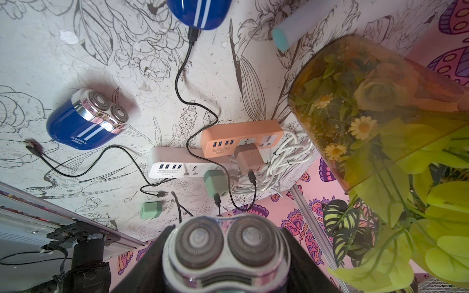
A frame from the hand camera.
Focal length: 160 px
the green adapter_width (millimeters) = 45
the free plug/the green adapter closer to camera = free plug
